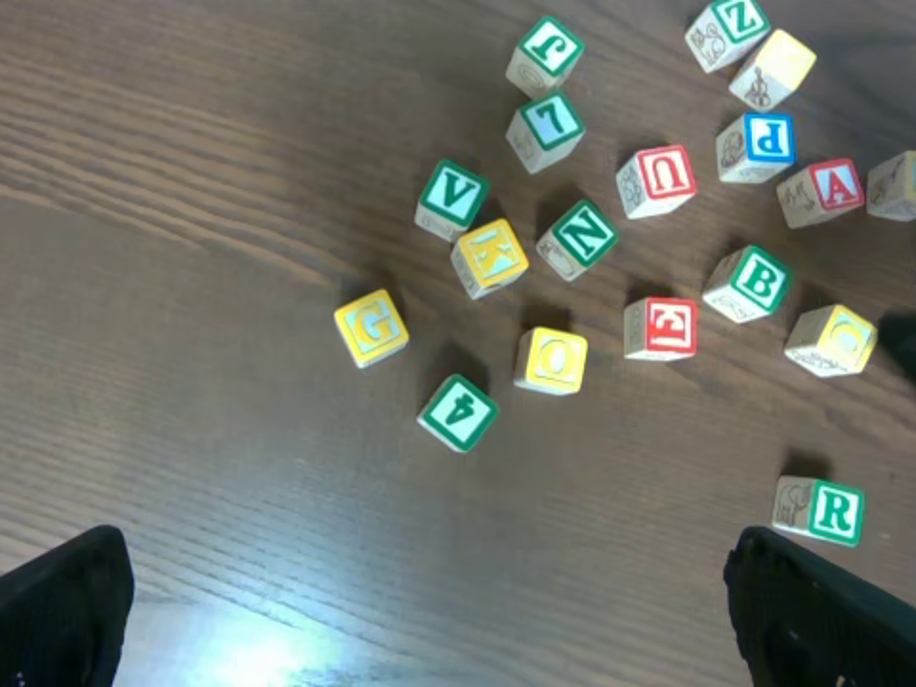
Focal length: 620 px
The axial distance from the jaws to the cube at (773, 73) is 0.329 metres.
The lateral offset of the cube at (773, 73) from the gripper fingertips is 0.208 metres right.
In the end effector frame, the vertical misalignment between the approach axis and the cube at (773, 73) is 0.056 metres up.
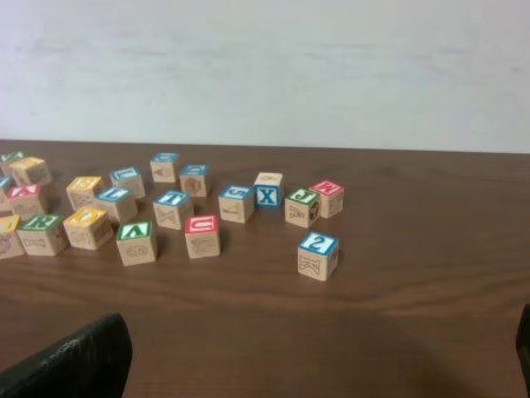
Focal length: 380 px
The axial distance from the jaws to the cube at (317, 247) is 0.226 metres.
The lateral offset of the green block at (137, 230) from the gripper fingertips is 0.171 metres left.
